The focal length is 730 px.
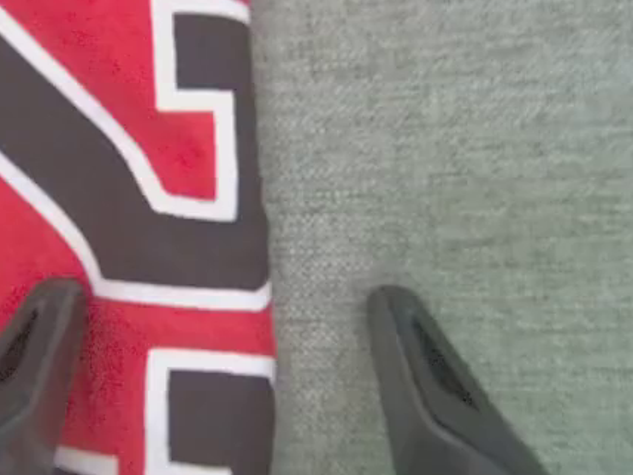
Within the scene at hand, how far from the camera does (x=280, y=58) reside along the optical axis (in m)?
0.106

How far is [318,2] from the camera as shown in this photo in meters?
0.106

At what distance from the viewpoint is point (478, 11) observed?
10.4 centimetres

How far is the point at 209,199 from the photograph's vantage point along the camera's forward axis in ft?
0.330
